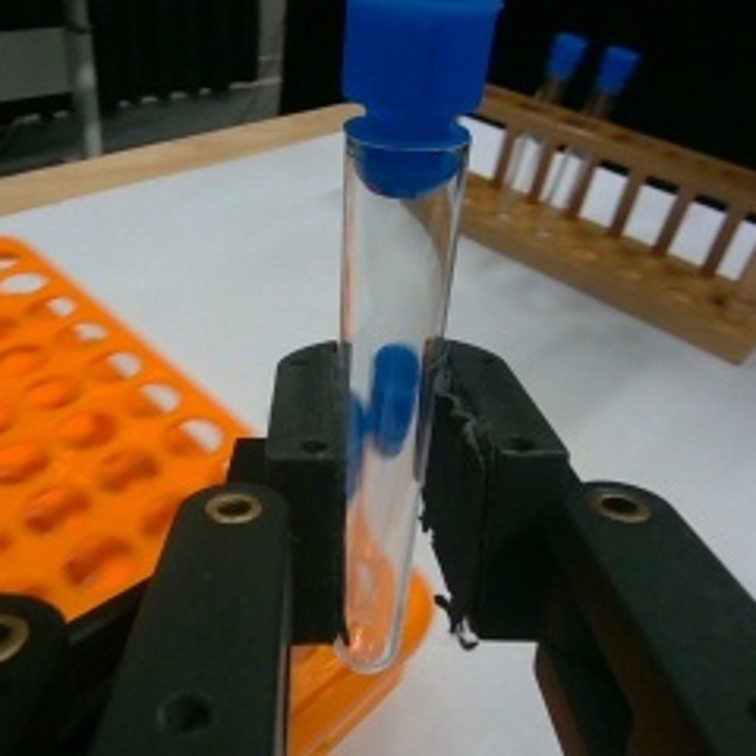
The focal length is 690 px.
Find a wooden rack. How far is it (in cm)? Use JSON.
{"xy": [716, 310], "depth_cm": 38.0}
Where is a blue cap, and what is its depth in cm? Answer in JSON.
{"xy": [618, 61], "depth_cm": 36.0}
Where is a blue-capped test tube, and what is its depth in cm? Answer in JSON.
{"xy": [417, 39], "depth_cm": 6.0}
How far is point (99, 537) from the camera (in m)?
0.18
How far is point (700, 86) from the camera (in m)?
0.89
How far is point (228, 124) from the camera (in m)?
2.36
